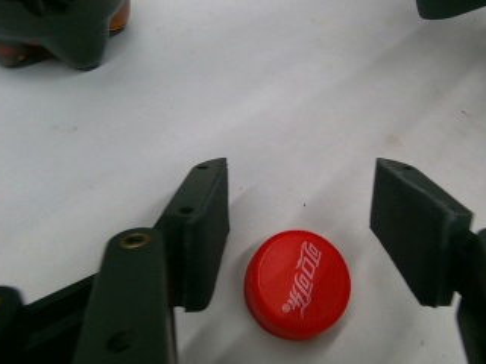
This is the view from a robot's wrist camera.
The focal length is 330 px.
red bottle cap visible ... YES
